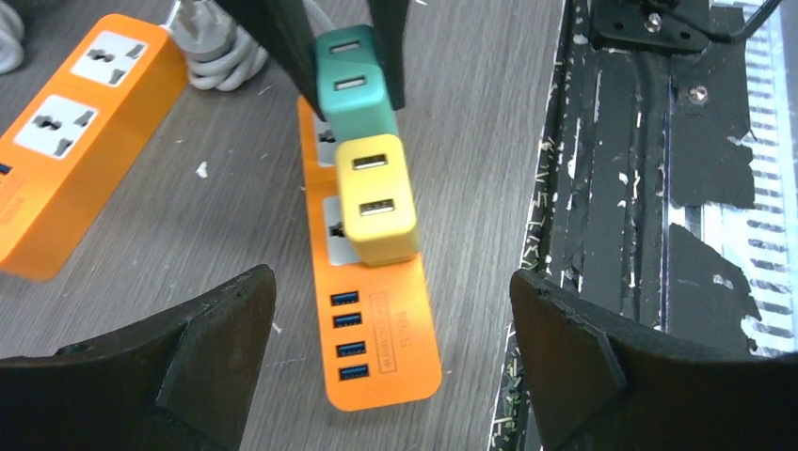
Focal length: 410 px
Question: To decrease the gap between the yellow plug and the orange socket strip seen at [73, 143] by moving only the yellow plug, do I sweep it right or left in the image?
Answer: Left

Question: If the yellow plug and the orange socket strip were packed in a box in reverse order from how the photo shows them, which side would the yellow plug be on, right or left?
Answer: Left

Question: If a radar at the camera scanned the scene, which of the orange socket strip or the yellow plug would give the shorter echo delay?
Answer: The yellow plug

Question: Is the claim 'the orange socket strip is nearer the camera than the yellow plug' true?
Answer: No

